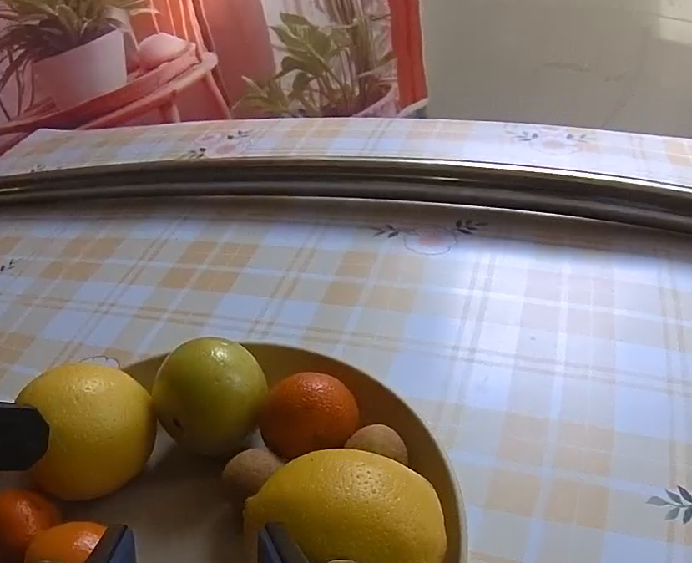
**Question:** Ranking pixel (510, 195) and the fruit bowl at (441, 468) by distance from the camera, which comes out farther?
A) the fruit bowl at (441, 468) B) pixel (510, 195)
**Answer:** B

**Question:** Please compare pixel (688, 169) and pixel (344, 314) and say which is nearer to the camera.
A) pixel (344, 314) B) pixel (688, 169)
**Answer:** A

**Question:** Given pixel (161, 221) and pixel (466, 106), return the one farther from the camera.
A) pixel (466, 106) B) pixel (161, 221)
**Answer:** A

